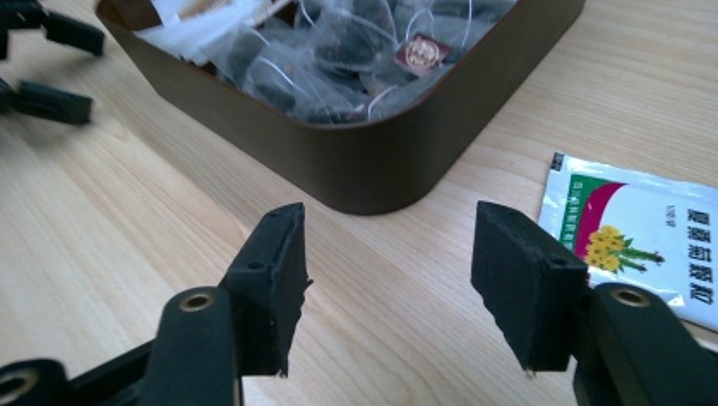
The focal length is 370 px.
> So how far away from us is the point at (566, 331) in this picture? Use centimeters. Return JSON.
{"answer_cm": 7.2}
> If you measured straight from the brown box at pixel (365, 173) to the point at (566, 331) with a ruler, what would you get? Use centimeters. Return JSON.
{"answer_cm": 10.4}
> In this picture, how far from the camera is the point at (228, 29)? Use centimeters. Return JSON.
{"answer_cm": 20.9}
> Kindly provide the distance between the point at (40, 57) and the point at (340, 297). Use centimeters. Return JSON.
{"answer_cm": 38.4}
